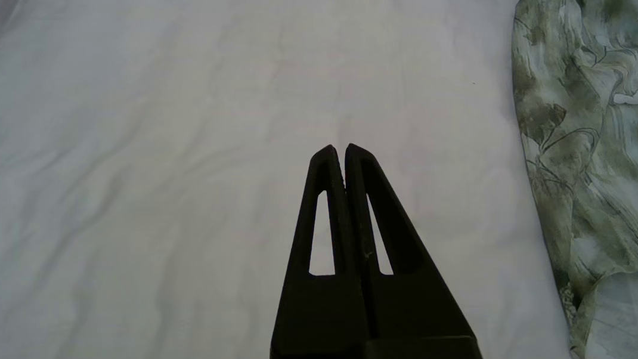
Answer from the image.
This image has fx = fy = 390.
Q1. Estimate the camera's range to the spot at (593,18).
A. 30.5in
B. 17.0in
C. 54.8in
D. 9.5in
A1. B

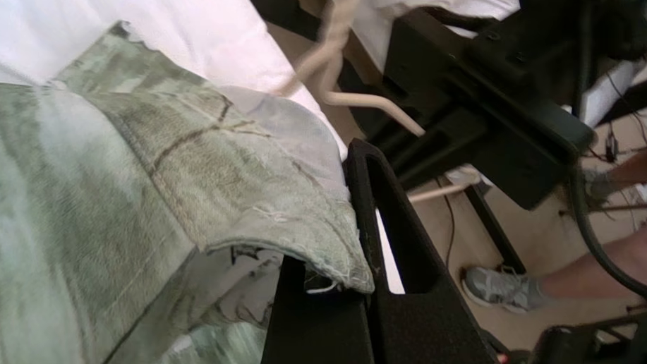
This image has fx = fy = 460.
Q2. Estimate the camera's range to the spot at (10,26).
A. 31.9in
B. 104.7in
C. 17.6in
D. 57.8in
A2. C

